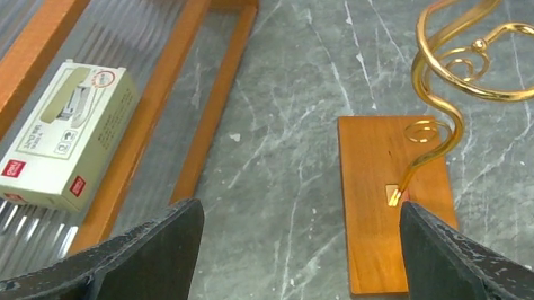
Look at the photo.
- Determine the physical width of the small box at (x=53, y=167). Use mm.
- 65 mm
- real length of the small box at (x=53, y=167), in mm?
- 117 mm
